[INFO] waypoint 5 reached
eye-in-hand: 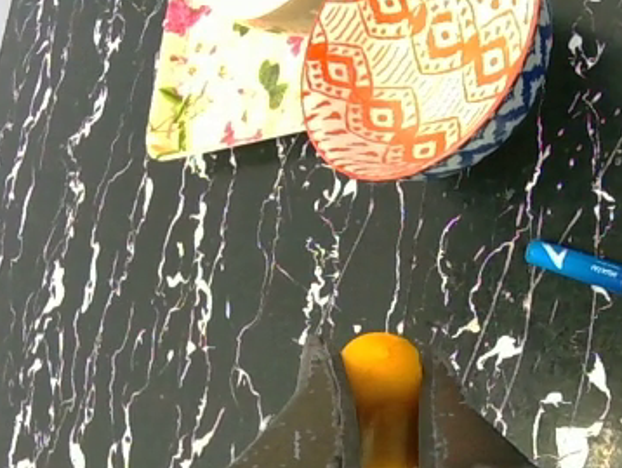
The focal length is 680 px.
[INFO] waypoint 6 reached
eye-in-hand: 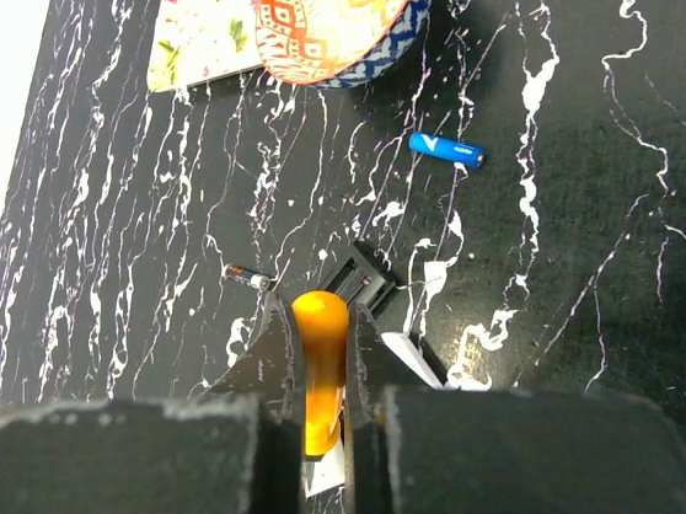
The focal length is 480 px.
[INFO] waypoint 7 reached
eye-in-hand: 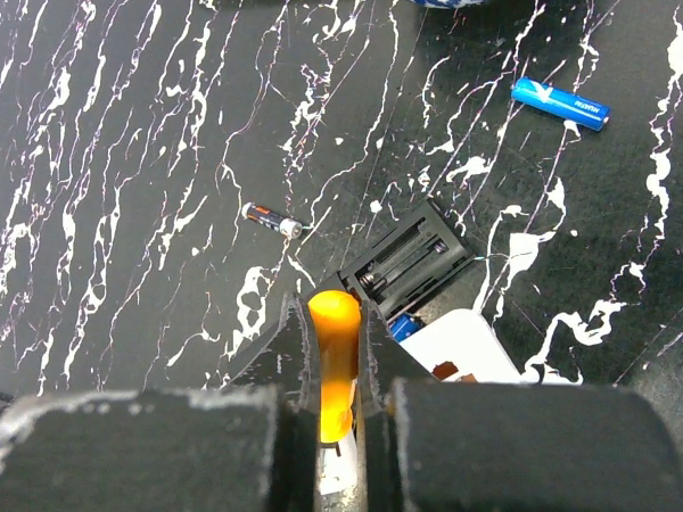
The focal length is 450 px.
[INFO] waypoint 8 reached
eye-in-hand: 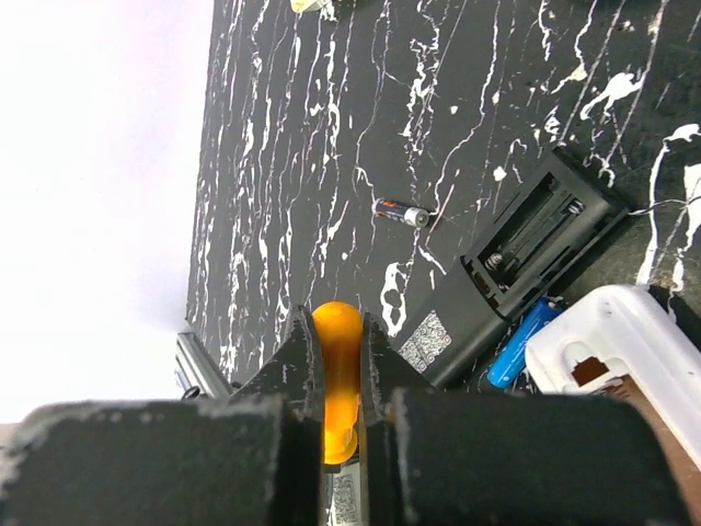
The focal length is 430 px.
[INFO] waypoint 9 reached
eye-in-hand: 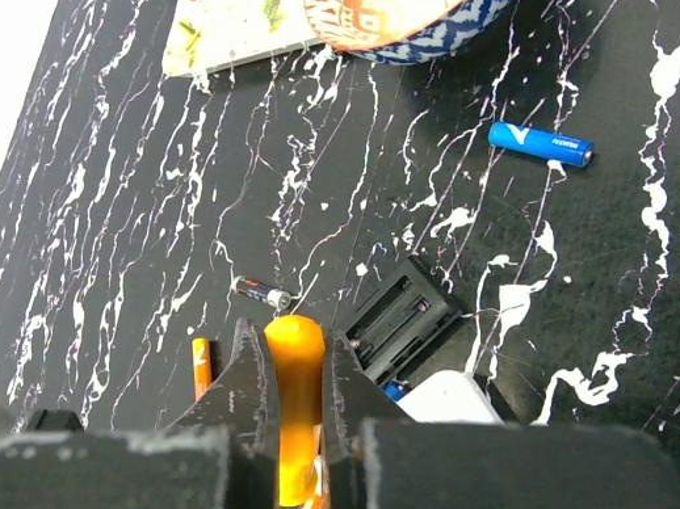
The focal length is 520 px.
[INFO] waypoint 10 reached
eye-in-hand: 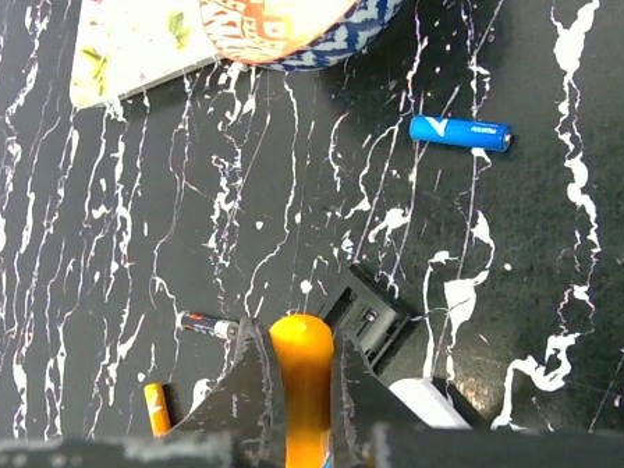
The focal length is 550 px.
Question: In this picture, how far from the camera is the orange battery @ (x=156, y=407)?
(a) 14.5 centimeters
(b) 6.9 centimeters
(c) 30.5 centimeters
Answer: (c)

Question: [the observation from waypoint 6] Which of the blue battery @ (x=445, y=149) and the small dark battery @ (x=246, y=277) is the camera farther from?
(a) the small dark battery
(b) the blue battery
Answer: (a)

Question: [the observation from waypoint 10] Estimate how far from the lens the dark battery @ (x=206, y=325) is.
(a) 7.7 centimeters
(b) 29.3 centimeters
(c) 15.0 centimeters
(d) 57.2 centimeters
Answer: (b)

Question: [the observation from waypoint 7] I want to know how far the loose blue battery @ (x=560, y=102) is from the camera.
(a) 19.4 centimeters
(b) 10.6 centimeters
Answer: (a)

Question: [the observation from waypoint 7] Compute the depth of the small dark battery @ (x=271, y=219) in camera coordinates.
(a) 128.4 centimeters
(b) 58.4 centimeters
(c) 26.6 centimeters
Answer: (c)

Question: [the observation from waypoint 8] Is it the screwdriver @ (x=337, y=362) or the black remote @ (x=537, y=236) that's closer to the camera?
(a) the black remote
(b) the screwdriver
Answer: (b)

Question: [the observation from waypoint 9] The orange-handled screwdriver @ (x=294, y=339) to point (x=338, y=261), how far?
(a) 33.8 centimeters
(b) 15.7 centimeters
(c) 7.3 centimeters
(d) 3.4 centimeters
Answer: (b)

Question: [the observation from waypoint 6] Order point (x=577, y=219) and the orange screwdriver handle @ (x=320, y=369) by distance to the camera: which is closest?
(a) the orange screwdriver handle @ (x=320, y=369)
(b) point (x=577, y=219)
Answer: (a)

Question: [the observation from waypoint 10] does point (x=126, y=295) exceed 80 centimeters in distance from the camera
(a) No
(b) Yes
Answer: (a)

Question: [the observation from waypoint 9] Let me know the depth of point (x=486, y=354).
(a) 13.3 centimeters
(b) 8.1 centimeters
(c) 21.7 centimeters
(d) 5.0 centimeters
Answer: (c)

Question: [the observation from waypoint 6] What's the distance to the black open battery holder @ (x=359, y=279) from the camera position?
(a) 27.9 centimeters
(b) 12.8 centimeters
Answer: (a)

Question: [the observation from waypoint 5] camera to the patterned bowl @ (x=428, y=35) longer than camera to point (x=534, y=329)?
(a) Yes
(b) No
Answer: (a)

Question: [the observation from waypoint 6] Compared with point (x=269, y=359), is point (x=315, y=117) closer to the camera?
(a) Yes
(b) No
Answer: (b)

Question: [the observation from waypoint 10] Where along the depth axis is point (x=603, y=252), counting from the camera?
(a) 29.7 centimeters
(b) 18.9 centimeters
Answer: (b)

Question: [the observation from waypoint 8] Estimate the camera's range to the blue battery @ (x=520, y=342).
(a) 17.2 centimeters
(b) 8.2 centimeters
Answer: (a)

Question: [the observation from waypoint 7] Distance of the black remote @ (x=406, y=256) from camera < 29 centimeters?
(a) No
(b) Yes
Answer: (b)

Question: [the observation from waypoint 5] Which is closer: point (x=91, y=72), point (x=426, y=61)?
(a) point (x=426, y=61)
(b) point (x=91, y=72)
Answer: (a)

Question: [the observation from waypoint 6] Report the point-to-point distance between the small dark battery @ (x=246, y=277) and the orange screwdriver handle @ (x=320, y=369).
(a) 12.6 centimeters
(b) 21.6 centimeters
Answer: (b)

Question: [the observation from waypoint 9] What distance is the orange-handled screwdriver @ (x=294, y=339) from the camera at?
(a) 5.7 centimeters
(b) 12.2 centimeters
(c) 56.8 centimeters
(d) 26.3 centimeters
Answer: (b)

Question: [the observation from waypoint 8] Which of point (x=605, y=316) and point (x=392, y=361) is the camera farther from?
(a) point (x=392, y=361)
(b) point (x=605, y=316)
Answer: (b)

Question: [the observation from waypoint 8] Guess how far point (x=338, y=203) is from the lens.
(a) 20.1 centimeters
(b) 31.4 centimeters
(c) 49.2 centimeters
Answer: (b)

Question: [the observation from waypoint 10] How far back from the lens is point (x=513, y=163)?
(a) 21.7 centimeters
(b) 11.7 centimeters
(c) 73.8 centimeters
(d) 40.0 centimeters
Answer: (a)

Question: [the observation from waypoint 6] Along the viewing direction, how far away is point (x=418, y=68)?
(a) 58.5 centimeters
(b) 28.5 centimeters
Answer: (b)

